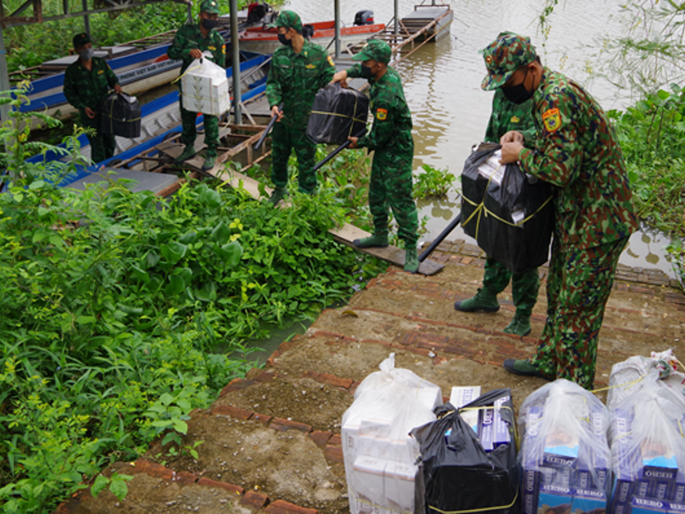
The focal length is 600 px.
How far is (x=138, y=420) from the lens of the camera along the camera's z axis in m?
2.93

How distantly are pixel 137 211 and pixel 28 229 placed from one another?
1642 mm

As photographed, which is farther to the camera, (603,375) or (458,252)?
(458,252)

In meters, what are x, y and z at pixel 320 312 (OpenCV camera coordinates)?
(-0.17, 0.44, 4.75)

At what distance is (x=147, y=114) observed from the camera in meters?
8.67

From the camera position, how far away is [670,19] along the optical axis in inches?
162

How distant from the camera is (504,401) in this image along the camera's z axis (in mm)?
2064

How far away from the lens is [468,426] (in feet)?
6.30

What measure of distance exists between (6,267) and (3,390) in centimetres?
59

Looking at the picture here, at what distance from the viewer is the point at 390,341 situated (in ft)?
11.8

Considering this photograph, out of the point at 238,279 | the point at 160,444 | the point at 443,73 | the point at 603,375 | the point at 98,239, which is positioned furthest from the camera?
the point at 443,73

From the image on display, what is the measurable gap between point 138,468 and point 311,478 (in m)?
0.70

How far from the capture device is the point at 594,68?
12.2 m

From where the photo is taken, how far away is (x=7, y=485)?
2.44 m

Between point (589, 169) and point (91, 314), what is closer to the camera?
point (589, 169)

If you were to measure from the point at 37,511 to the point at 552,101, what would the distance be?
2.66 meters

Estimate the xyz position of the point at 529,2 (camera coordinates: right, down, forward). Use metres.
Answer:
(5.97, -8.10, 18.94)

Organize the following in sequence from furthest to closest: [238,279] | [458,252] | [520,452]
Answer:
[458,252] > [238,279] > [520,452]

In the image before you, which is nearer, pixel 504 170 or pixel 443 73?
pixel 504 170

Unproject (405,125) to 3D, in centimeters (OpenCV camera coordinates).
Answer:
(51, -105, 478)

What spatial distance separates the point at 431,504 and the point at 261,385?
136cm

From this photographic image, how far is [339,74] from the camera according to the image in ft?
16.3

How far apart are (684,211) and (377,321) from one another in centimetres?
459
